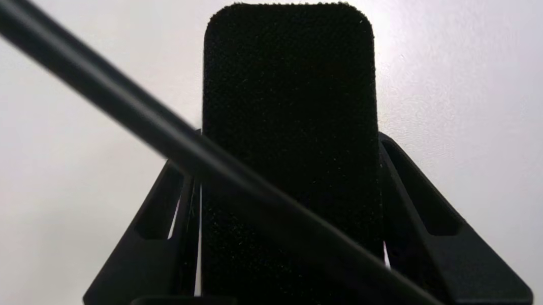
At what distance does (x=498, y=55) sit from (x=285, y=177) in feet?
0.510

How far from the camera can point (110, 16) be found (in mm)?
181

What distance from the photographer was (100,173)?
171mm

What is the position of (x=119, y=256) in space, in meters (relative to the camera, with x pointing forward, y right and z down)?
(0.076, -0.036, 0.024)

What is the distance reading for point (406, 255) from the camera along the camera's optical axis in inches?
3.37

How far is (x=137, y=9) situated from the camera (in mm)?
181

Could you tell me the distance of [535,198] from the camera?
16.5cm

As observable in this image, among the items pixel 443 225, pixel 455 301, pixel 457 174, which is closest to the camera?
pixel 455 301

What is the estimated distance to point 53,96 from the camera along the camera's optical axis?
0.580 feet

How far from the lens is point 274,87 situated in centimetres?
8.7

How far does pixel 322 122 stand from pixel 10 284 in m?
0.187

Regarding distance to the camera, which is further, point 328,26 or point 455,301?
point 328,26

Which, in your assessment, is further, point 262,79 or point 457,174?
point 457,174

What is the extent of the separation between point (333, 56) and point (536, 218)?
0.487 feet

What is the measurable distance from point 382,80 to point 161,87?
118 millimetres

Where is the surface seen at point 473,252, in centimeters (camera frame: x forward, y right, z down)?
(7.5, 4.5, 2.3)

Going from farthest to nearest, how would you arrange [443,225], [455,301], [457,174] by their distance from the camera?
[457,174] > [443,225] > [455,301]

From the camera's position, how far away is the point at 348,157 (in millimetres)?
87

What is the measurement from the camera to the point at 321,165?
0.087 meters

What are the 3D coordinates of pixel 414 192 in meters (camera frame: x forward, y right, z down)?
(0.097, 0.041, 0.012)

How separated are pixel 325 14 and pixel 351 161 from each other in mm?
40

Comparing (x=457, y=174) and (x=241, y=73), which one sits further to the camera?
(x=457, y=174)

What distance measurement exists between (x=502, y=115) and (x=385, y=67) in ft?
0.209
